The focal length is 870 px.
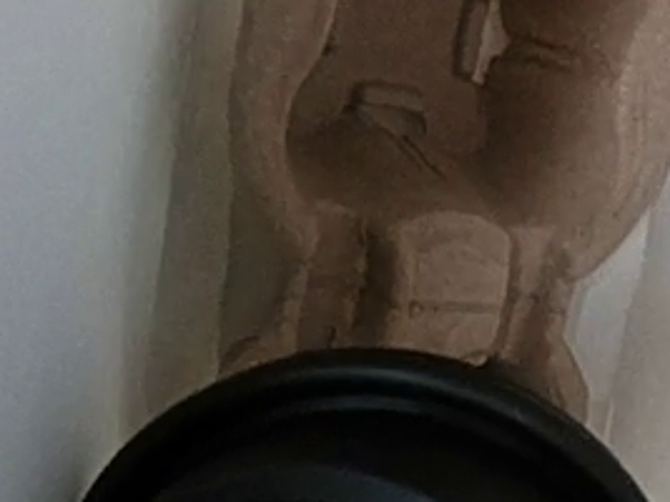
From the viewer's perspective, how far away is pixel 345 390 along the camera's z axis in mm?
101

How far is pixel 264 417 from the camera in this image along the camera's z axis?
0.101m

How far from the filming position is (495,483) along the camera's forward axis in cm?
9.3

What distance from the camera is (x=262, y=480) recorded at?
9.1cm

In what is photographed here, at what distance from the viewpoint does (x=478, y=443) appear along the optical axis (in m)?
0.099

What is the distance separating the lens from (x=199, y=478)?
0.305ft
